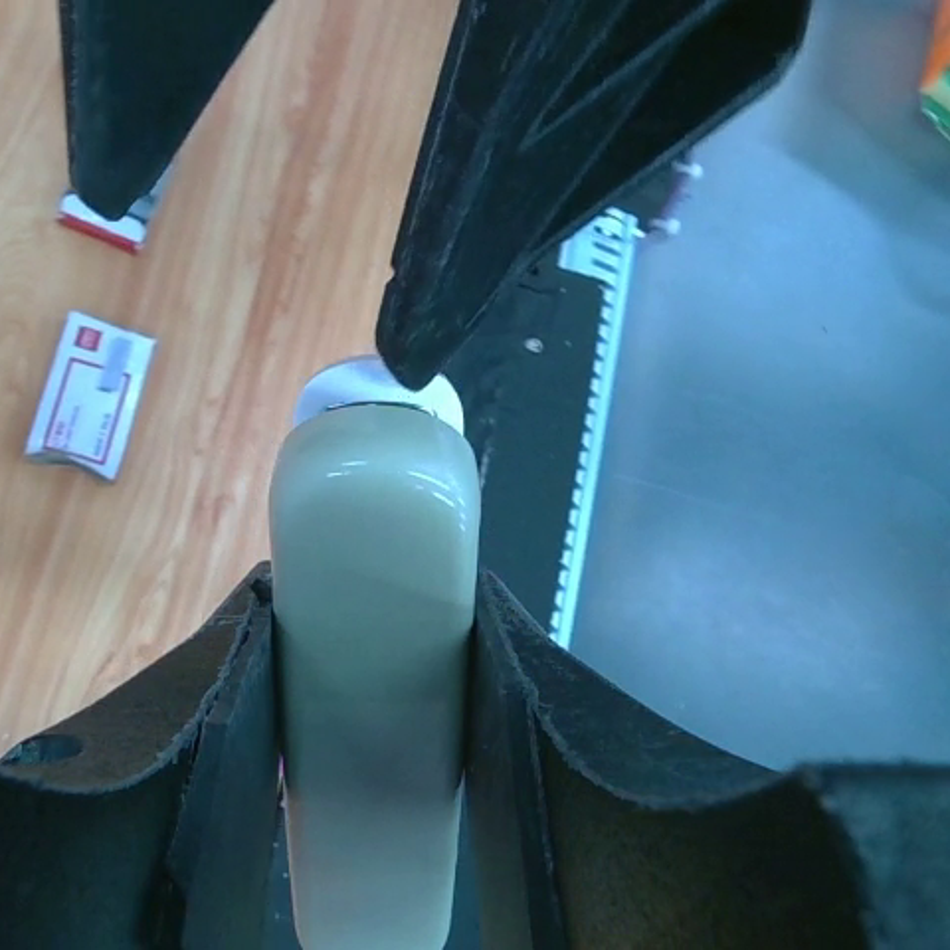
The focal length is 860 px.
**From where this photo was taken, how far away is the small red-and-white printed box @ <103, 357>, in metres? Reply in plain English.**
The distance from the camera to the small red-and-white printed box @ <103, 357> is 0.377m.

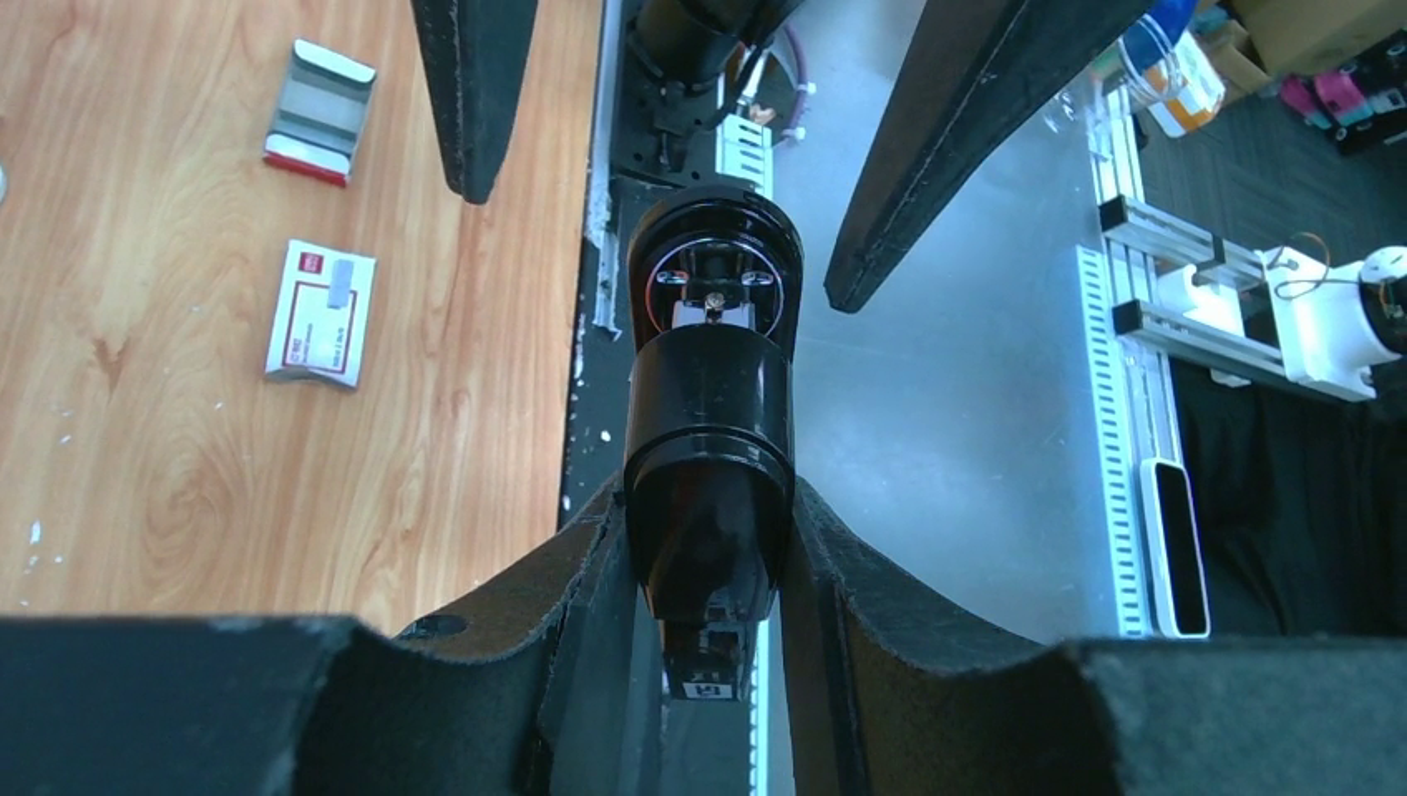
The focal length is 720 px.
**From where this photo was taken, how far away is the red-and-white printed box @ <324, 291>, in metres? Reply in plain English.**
The distance from the camera to the red-and-white printed box @ <324, 291> is 0.343m.

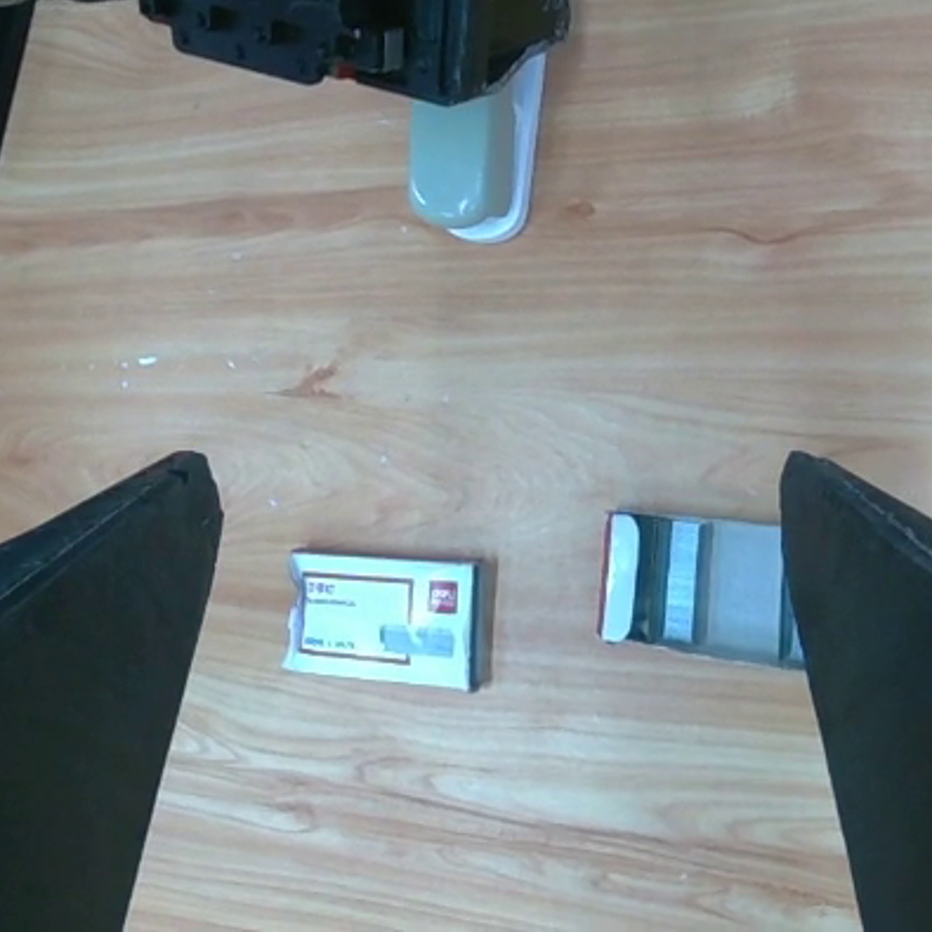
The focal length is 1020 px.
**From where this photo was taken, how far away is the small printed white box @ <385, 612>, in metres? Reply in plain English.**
The distance from the camera to the small printed white box @ <385, 612> is 0.324m.

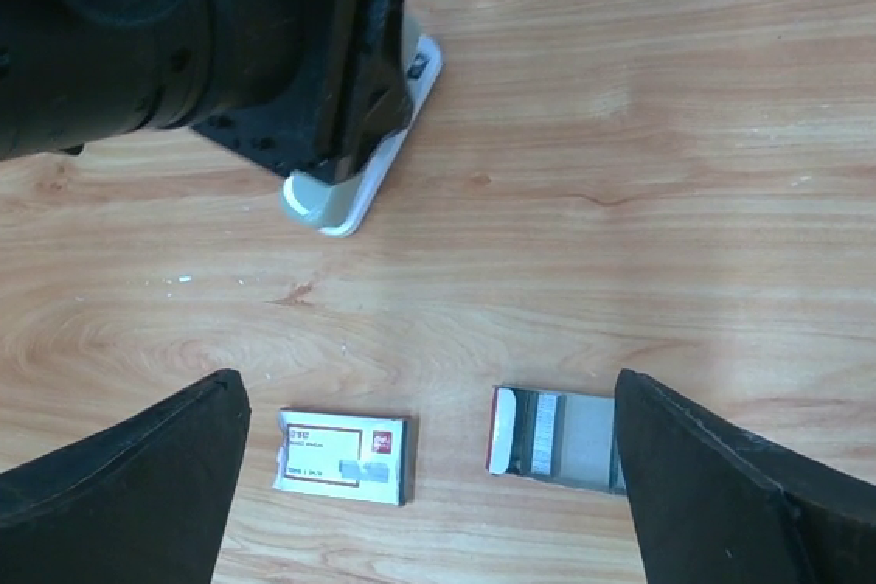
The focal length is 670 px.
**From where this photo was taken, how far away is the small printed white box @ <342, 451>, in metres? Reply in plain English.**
The distance from the camera to the small printed white box @ <342, 451> is 0.315m.

